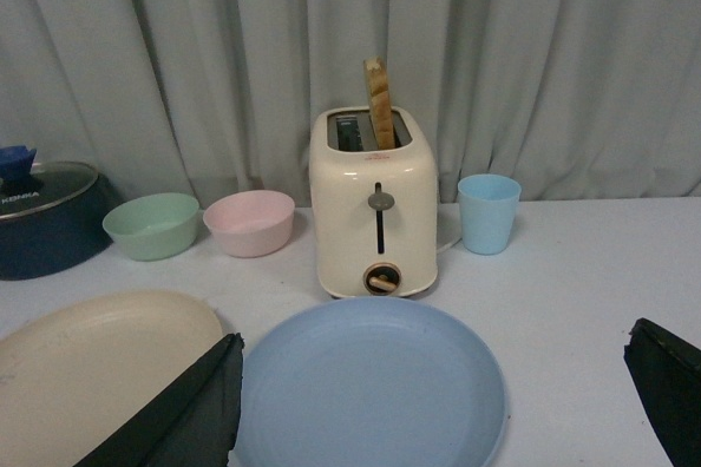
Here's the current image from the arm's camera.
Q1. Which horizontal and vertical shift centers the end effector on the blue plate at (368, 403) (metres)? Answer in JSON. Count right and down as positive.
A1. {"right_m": -0.017, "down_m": 0.258}

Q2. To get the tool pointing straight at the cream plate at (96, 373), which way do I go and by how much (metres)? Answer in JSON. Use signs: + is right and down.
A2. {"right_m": -0.273, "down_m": 0.264}

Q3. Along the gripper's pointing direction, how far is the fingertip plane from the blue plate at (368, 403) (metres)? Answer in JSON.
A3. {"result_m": 0.196}

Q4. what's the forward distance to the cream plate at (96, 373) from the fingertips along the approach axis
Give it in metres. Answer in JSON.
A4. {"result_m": 0.234}

